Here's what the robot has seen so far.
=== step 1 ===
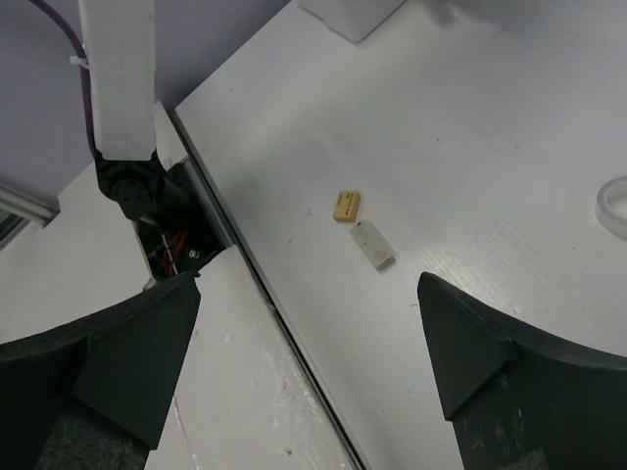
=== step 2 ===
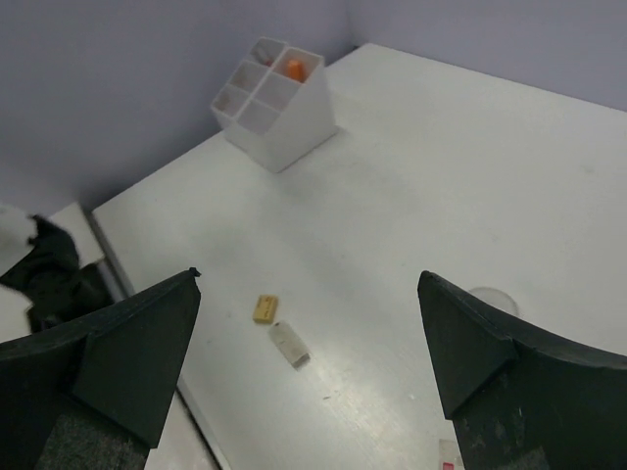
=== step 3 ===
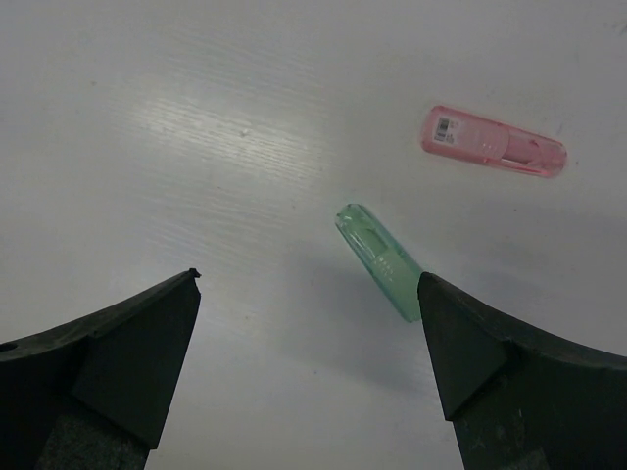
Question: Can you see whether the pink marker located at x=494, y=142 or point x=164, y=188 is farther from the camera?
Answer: point x=164, y=188

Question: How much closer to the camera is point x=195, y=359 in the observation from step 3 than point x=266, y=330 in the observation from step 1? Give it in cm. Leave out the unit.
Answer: 12.9

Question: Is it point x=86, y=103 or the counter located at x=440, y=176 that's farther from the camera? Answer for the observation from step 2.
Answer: point x=86, y=103

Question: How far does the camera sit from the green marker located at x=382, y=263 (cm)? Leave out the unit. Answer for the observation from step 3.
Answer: 24.1

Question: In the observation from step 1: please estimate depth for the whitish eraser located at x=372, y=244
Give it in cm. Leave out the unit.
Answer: 38.1

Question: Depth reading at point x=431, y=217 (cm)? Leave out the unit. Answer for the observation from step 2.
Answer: 50.6

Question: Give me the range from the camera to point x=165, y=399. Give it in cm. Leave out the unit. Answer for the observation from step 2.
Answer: 11.9

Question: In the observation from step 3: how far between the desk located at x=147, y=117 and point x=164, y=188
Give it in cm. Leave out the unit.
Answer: 4.8

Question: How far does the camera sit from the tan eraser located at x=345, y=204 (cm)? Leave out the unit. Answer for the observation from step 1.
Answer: 41.5

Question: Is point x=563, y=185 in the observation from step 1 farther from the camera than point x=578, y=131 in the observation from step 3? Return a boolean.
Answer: true

